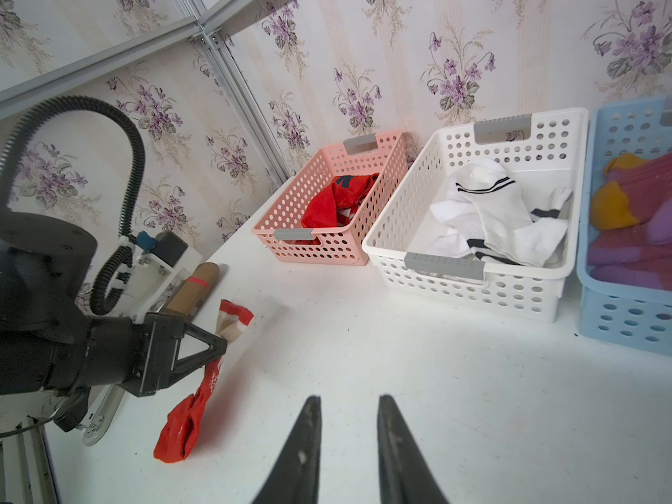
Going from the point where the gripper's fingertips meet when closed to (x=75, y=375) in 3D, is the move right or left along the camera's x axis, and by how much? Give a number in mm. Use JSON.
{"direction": "left", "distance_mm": 212}

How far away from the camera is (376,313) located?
0.374 m

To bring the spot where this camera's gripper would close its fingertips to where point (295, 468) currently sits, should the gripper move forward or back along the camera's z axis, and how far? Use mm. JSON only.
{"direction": "back", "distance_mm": 30}

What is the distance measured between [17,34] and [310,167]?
51.7 centimetres

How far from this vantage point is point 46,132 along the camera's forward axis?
0.517 meters

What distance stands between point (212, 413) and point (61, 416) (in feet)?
0.699

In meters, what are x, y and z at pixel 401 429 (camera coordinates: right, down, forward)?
(0.018, 0.045, 0.076)

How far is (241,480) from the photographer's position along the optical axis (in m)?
0.299

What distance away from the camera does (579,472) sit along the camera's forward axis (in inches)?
7.97

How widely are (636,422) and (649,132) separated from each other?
1.089 feet

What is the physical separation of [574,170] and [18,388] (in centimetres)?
63.2

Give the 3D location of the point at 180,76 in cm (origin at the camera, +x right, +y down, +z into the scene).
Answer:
(-35.9, -38.0, 66.4)

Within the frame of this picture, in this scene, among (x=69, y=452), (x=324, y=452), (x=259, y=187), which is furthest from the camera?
(x=259, y=187)

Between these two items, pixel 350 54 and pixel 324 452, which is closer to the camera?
pixel 324 452

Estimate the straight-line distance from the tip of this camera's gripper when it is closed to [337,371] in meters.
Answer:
0.257

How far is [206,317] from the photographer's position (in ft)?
1.718

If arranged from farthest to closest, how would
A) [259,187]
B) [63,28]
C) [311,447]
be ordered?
[259,187] → [63,28] → [311,447]

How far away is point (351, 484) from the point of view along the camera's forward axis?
25.6 centimetres

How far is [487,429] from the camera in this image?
9.54 inches

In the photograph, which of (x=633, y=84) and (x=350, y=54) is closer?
(x=633, y=84)

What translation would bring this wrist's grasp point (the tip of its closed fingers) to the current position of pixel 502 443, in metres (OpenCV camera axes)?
(0.136, 0.099, 0.137)

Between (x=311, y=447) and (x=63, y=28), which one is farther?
(x=63, y=28)

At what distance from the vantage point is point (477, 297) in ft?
0.990

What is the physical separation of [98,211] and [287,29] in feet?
1.710

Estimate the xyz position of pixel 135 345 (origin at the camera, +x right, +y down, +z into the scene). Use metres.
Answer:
(-0.184, 0.080, 0.266)

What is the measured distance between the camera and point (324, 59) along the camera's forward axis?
59.4 centimetres

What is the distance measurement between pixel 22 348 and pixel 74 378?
1.64 inches
